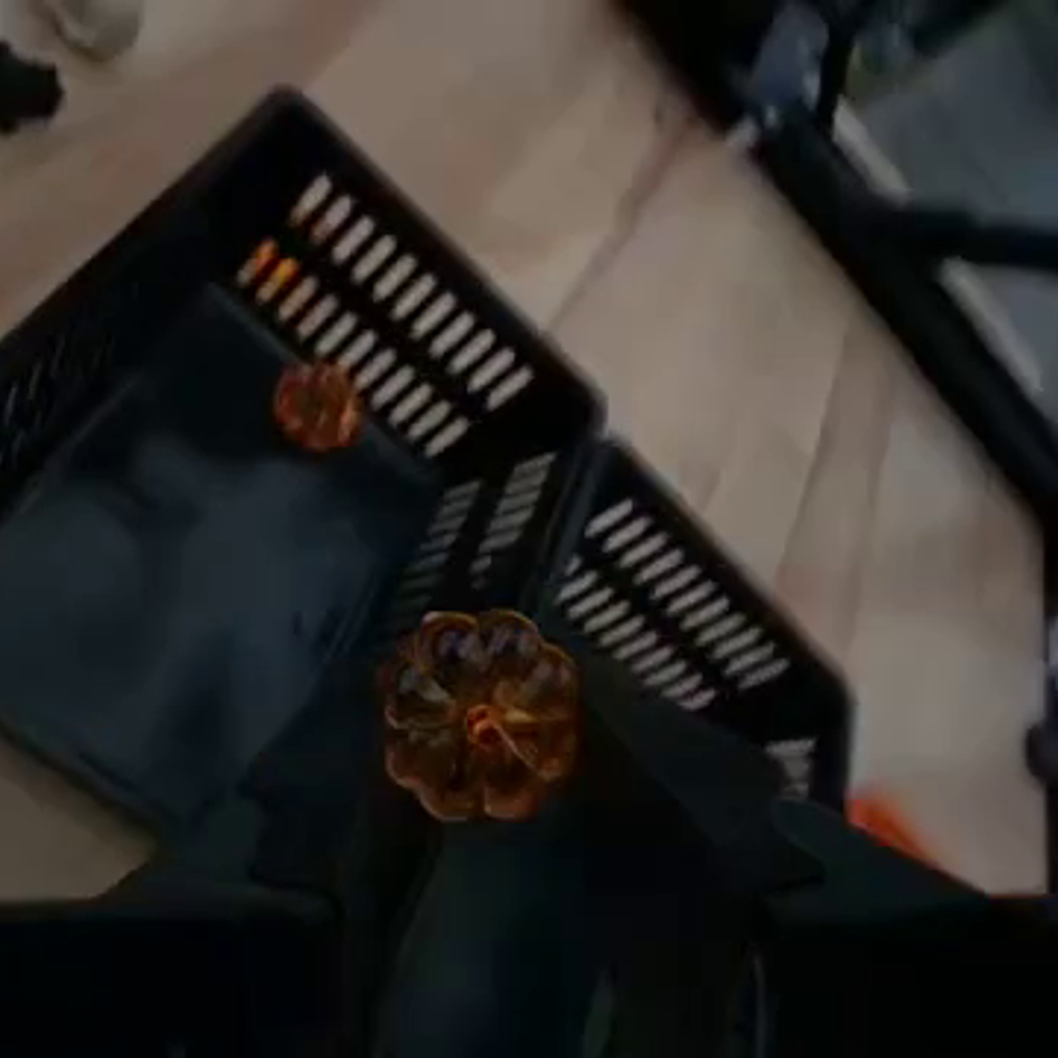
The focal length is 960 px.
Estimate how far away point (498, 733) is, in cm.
10.2
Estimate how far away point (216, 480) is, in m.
0.234
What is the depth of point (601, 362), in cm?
35.4
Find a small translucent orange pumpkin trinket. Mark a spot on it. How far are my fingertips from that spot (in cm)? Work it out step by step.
Where the fingertips would meet: pixel (491, 704), depth ≈ 11.0 cm
Small translucent orange pumpkin trinket: pixel (477, 686), depth ≈ 10.4 cm
Forward = object depth - fingertip depth = 10.4 - 11.0 = -0.6 cm
Right of the fingertips ≈ -0.2 cm
Down from the fingertips ≈ -0.3 cm
Total distance = √(forward² + right² + down²) = √((-0.6)² + (-0.2)² + (-0.3)²) = 0.7 cm
